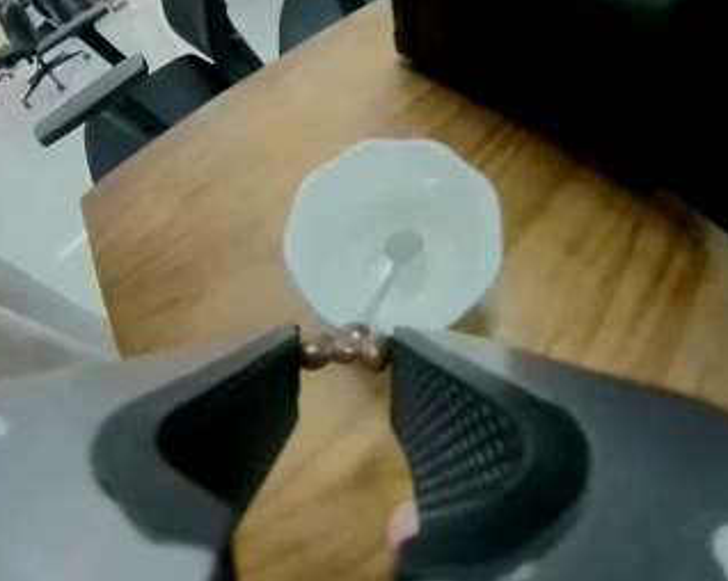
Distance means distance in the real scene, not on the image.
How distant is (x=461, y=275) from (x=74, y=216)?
194.5 cm

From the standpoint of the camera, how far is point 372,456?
0.215m

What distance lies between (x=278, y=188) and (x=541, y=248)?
8.58 inches

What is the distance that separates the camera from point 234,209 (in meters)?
0.286

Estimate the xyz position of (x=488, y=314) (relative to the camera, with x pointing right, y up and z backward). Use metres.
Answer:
(0.081, -0.018, -0.230)

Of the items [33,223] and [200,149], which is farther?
[33,223]

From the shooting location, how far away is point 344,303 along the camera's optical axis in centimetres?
16.4

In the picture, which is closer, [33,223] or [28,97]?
[33,223]

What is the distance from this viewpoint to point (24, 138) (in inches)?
67.11

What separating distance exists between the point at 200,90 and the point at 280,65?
23.98 inches

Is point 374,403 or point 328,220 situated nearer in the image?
point 328,220

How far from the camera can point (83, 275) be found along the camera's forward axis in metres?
1.274

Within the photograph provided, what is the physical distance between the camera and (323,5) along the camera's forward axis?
0.843 m

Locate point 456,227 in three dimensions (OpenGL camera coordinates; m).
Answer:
(0.048, 0.031, -0.175)

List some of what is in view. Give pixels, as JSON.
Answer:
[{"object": "thin spoon", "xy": [390, 273]}]

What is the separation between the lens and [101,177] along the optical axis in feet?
2.447

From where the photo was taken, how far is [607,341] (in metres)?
0.212

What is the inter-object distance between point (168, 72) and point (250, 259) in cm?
98.8
